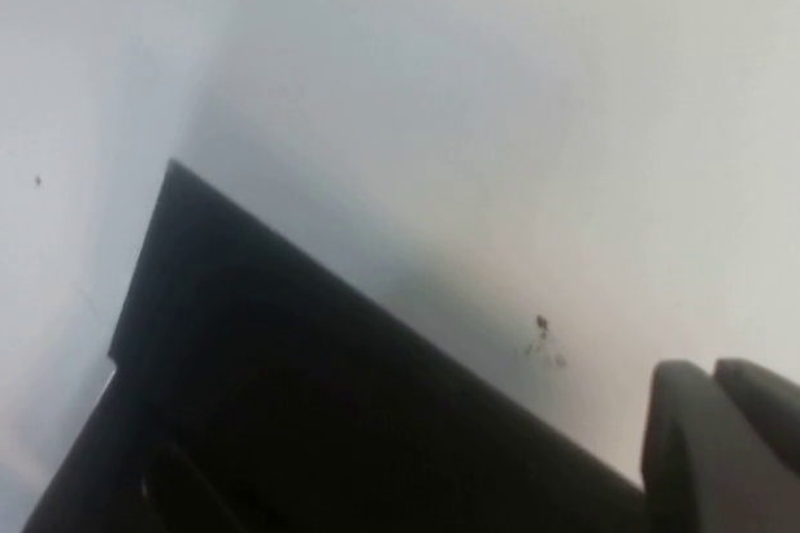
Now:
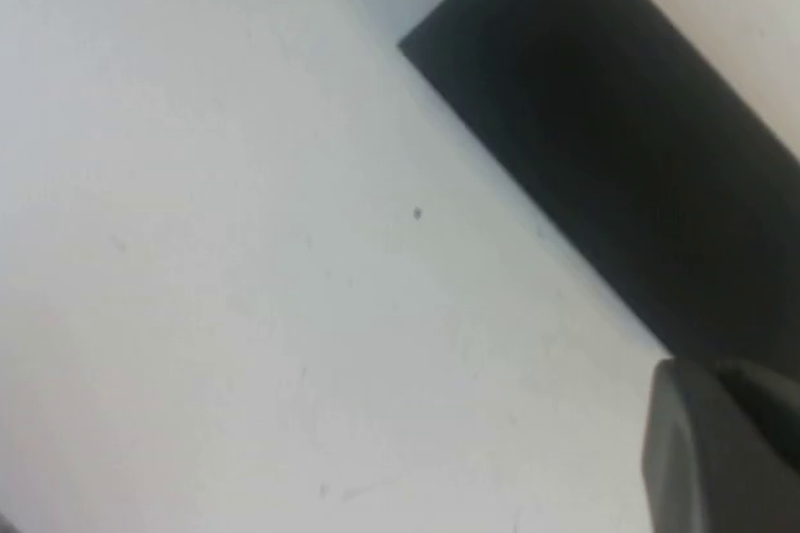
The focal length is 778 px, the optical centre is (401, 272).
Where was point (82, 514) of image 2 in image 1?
out of view
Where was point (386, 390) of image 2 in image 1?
out of view
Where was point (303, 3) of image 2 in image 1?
out of view
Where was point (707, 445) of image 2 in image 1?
on the gripper
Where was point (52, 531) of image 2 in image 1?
out of view
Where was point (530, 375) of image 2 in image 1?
out of view
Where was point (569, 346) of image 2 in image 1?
out of view
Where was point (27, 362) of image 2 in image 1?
out of view
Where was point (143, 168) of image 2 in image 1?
out of view
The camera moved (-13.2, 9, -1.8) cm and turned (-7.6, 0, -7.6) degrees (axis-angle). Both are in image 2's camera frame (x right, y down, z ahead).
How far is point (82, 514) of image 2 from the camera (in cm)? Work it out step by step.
In image 1: out of view, so can't triangulate
Depth by eye ≈ 35.3 cm
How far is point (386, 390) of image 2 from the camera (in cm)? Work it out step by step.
In image 1: out of view, so can't triangulate
Depth by eye ≈ 31.4 cm
